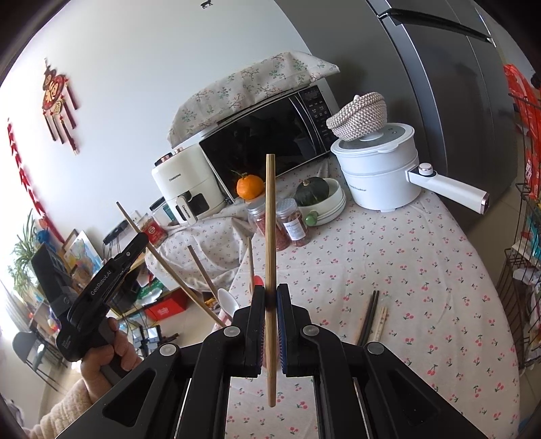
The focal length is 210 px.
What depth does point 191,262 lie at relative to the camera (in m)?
0.802

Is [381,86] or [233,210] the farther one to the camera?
[233,210]

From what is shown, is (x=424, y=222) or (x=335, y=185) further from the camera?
(x=335, y=185)

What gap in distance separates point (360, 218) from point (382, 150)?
0.199m

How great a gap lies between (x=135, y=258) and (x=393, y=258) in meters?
0.437

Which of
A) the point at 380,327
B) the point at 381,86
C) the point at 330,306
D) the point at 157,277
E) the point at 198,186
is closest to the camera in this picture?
the point at 380,327

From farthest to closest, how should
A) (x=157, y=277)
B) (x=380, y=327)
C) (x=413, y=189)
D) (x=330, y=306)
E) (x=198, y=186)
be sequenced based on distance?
(x=157, y=277)
(x=198, y=186)
(x=413, y=189)
(x=330, y=306)
(x=380, y=327)

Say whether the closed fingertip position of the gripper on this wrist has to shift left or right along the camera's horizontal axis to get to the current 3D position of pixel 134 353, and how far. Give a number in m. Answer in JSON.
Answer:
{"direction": "left", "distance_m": 0.154}

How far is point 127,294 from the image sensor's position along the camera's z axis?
3.055 feet

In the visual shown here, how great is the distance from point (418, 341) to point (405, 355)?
0.095 ft

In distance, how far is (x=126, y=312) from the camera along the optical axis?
96.8 cm

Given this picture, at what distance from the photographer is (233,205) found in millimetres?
767

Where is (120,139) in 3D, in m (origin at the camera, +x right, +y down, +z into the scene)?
(-0.795, -0.517, 0.788)

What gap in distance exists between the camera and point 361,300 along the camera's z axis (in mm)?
337

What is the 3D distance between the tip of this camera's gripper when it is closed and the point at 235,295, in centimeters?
40.7

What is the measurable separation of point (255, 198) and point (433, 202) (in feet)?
1.634

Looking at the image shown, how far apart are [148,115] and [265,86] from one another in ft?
2.164

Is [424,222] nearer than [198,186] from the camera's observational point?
Yes

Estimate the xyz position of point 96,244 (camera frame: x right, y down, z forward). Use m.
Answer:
(-1.151, 0.048, 1.008)

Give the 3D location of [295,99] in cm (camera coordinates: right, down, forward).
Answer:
(7.4, -44.2, 55.8)

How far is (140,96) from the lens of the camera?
27.73 inches

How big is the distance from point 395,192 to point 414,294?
0.253 m

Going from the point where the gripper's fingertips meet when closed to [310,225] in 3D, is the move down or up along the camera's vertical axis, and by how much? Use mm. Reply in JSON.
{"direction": "up", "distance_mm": 67}

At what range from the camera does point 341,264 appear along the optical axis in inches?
16.93

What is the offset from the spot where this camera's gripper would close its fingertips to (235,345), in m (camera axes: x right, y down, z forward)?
(-0.015, 0.005, -0.057)

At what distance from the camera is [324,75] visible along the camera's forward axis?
488 millimetres

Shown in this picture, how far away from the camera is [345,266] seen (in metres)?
0.419
